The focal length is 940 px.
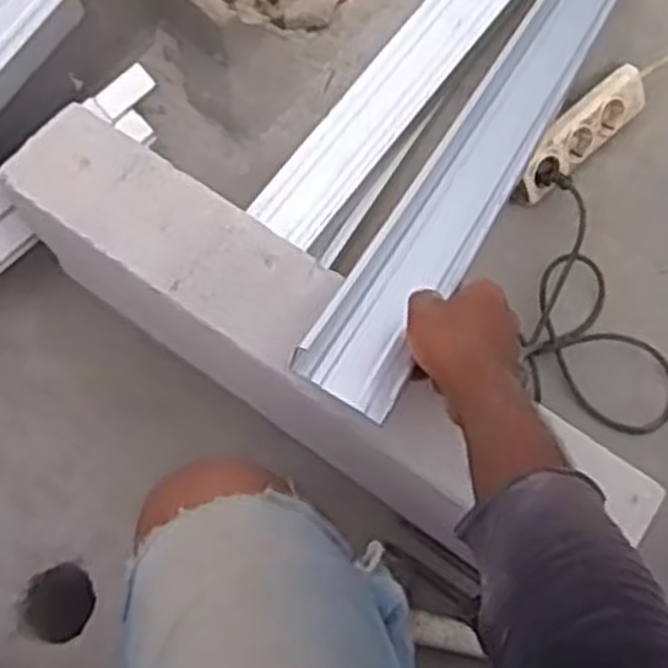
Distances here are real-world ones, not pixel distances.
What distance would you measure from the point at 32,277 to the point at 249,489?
0.410m

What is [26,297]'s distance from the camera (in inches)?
36.99

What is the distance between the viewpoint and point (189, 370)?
911 mm

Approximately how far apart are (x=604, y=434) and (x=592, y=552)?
480 millimetres

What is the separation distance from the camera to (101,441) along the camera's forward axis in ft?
3.005

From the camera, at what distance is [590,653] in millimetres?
450

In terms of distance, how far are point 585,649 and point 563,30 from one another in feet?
2.267

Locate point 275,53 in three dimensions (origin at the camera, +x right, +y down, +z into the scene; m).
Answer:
(-0.063, -0.308, 1.010)

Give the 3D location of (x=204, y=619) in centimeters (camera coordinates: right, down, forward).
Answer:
(-7.7, 17.1, 59.1)

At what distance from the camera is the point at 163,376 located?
0.915m

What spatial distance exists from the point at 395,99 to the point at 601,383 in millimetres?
359

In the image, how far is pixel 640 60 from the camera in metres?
1.038

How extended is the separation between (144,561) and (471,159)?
0.433m

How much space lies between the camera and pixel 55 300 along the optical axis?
36.86 inches

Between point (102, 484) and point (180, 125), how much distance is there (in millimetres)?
386

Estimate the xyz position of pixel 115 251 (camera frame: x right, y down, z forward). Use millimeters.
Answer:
(-177, -69, 774)

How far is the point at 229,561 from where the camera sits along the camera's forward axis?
601mm

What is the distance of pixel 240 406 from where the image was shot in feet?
2.985
